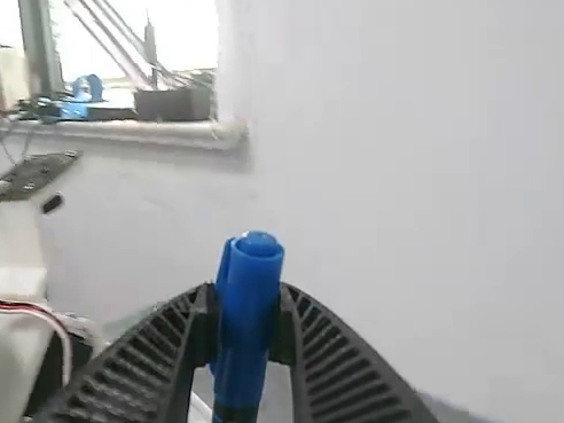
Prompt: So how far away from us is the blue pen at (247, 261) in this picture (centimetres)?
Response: about 11.1 cm

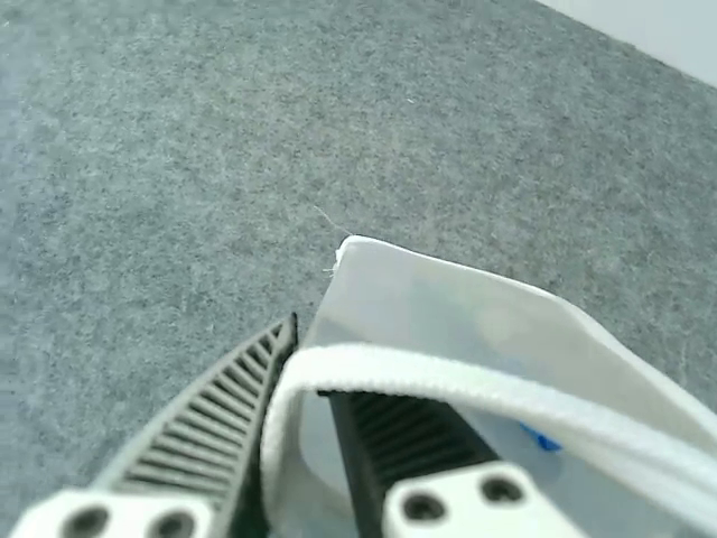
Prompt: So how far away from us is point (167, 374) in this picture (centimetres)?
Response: about 25.5 cm

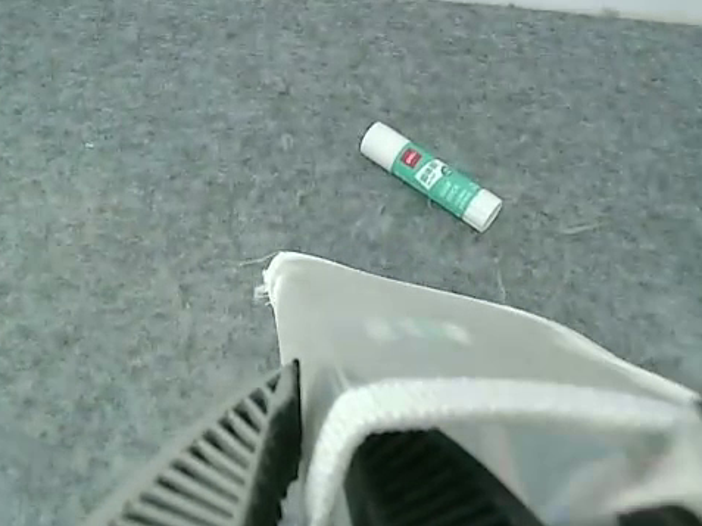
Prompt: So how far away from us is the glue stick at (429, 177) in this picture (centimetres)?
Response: about 32.4 cm

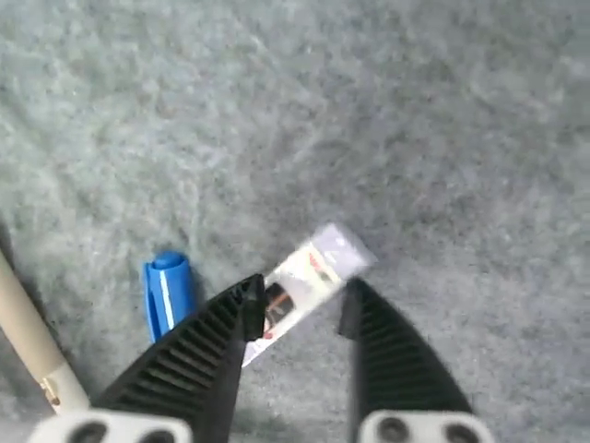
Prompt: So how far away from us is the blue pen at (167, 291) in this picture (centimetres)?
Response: about 13.0 cm

